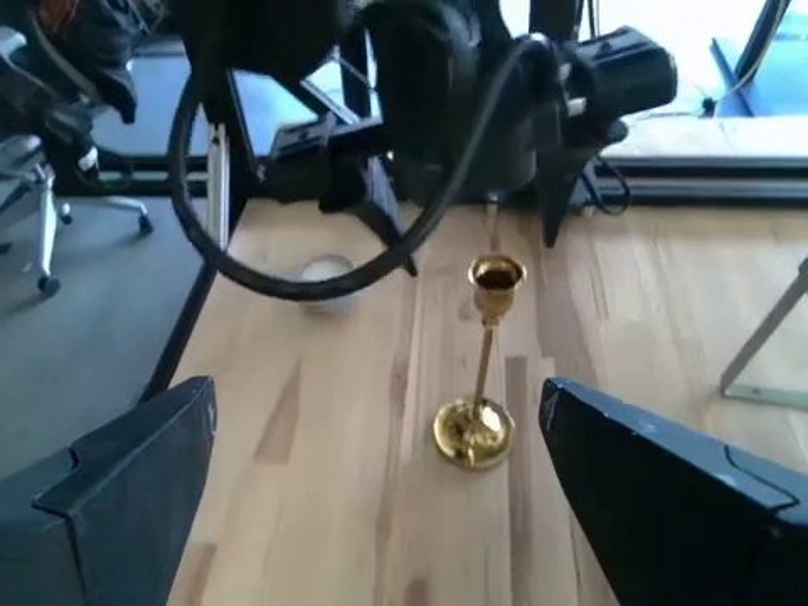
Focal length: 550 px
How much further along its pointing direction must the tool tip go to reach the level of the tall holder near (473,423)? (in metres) 0.296 metres
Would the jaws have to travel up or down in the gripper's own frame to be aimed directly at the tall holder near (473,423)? down
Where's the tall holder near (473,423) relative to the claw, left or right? right
